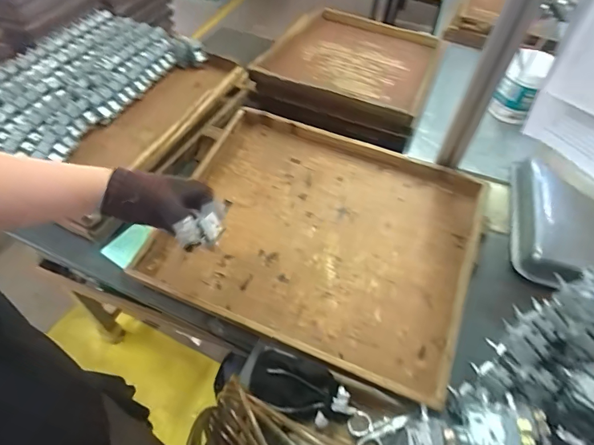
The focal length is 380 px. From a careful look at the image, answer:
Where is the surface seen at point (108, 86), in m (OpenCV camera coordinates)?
(-0.366, -0.264, 0.740)

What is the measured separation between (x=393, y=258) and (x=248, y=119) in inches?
15.93

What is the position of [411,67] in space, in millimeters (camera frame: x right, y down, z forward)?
(326, -443, 1089)

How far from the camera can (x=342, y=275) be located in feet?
1.995

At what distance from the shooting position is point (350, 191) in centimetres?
70.3

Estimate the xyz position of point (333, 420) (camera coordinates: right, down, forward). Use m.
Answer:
(0.048, 0.258, 0.497)

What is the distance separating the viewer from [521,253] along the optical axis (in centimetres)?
69.1

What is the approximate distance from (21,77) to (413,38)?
0.996 metres

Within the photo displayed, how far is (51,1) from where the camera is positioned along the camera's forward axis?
160.6 centimetres

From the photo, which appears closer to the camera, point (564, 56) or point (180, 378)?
point (564, 56)

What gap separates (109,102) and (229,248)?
1.264 feet

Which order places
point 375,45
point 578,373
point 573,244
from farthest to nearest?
point 375,45
point 573,244
point 578,373

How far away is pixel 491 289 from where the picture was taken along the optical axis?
0.678 m

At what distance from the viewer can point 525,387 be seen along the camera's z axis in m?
0.461

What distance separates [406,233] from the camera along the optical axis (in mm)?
656

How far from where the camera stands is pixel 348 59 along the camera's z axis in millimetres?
1023

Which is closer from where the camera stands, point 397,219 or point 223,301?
point 223,301

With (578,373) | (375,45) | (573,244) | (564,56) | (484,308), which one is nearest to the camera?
(578,373)

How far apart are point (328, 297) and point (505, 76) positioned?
0.635 metres

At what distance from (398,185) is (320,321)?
29.0cm

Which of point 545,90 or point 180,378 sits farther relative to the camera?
point 180,378

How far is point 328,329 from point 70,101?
0.619 metres

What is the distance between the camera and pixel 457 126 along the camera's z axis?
90.5cm
